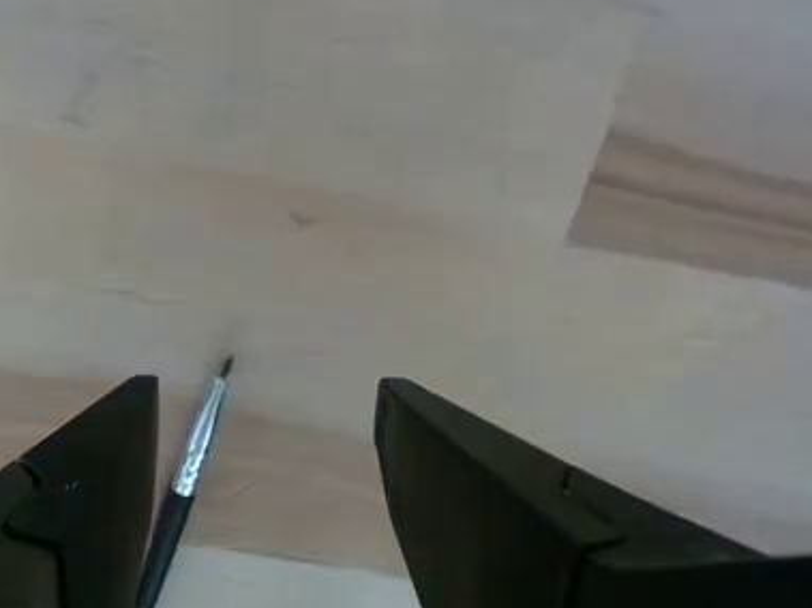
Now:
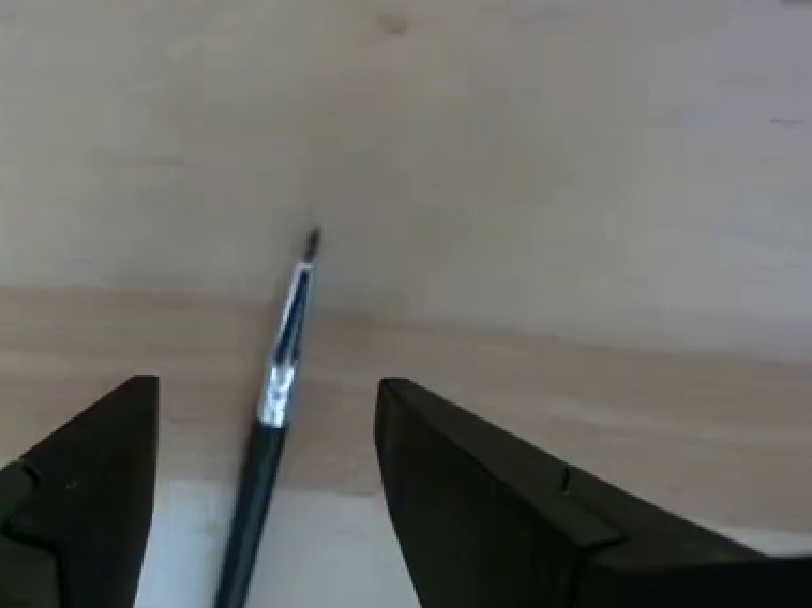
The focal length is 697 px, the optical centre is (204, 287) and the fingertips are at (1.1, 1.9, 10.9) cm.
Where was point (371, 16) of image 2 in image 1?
[287, 211]
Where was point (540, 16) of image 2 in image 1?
[407, 229]
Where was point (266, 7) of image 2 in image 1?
[211, 195]
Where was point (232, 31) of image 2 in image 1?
[183, 207]
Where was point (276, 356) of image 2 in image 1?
[191, 442]
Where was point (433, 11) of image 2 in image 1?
[332, 216]
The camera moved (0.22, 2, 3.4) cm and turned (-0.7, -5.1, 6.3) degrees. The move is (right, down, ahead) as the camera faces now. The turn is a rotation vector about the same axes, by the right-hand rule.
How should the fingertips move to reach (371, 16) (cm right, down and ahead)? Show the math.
Match in image 1: (287, 211)
Lens distortion: small
Without the rotation = (287, 211) rotated by (0.7, 5.1, -6.3) degrees = (341, 189)
Disparity in y = 189 - 16 = 173 px
Pixels from centre = 189 - 287 = -98 px
Depth = (focal length * move down - pixels from centre * move ahead) / disparity = (697 * 2 - (-98) * 3.4) / 173 = (1394 - (-333.2)) / 173 = 1727.2 / 173 = 10.0 cm
Right of the camera = (x - centre x) * depth / focal length = (371 - 204) * 10.0 / 697 = 2.4 cm
Down from the camera = (y - centre y) * depth / focal length = (16 - 287) * 10.0 / 697 = -3.9 cm
From the fingertips = (right, down, depth) - fingertips = (2.4, -3.9, 10.0) - (1.1, 1.9, 10.9) = (1.3, -5.8, -0.9) cm
Between the fingers? no
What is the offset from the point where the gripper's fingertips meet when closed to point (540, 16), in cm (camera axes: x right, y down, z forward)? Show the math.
Match in image 1: (407, 229)
Lens distortion: small
Without the rotation = (407, 229) rotated by (0.7, 5.1, -6.3) degrees = (468, 192)
Disparity in y = 192 - 16 = 176 px
Pixels from centre = 192 - 287 = -95 px
Depth = (focal length * move down - pixels from centre * move ahead) / disparity = (697 * 2 - (-95) * 3.4) / 176 = (1394 - (-323)) / 176 = 1717 / 176 = 9.8 cm
Right of the camera = (x - centre x) * depth / focal length = (540 - 204) * 9.8 / 697 = 4.7 cm
Down from the camera = (y - centre y) * depth / focal length = (16 - 287) * 9.8 / 697 = -3.8 cm
From the fingertips = (right, down, depth) - fingertips = (4.7, -3.8, 9.8) - (1.1, 1.9, 10.9) = (3.6, -5.7, -1.1) cm
Between the fingers? no
